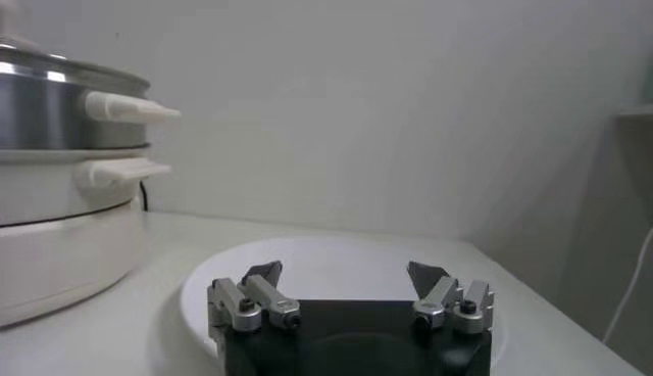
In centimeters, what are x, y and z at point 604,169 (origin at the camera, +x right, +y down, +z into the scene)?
(54.3, -4.0, 65.6)

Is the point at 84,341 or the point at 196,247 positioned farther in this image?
the point at 196,247

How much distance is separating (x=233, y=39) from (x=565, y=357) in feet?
2.15

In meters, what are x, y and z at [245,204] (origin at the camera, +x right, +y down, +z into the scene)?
(-0.168, 0.030, 0.661)

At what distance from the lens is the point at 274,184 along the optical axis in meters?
0.66

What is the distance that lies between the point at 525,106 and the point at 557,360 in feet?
1.58

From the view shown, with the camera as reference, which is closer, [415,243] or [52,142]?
[52,142]

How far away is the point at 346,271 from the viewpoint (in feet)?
1.46

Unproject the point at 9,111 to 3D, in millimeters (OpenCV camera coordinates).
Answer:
(-234, -56, 242)

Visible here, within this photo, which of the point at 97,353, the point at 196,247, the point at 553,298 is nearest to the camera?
the point at 97,353

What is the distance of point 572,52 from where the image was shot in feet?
2.01

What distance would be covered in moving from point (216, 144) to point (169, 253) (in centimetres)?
25.1

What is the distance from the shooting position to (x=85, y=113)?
0.28 metres

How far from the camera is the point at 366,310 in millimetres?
157

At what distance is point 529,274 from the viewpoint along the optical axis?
696mm

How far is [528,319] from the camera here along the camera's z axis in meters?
0.37

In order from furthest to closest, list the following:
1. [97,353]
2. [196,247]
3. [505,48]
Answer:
[505,48] → [196,247] → [97,353]

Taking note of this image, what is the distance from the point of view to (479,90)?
62.5cm

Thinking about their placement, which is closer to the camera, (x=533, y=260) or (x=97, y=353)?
(x=97, y=353)

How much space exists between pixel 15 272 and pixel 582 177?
2.795 feet

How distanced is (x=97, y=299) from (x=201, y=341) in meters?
0.15

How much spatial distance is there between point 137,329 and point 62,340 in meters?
0.05

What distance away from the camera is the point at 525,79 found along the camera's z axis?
0.62 m
